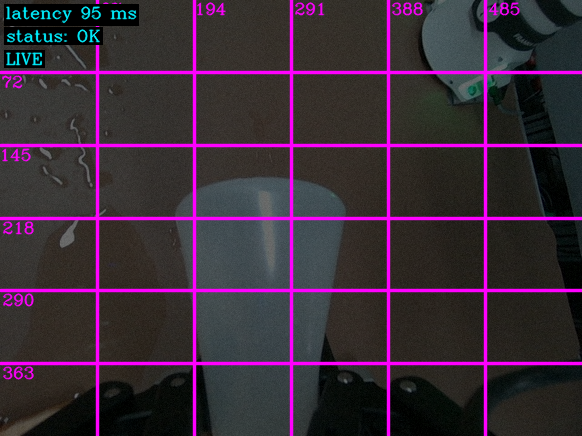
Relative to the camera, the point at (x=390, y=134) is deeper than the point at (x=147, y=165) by 0.16 meters.
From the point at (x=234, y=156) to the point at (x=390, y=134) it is 0.26 meters.
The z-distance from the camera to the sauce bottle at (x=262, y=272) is 0.12 meters.
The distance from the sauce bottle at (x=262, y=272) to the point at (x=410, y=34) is 0.60 meters.
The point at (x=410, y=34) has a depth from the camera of 0.58 meters.
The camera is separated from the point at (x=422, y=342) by 0.53 meters.
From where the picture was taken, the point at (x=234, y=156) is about 0.42 meters away.
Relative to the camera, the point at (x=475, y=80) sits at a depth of 0.56 meters.
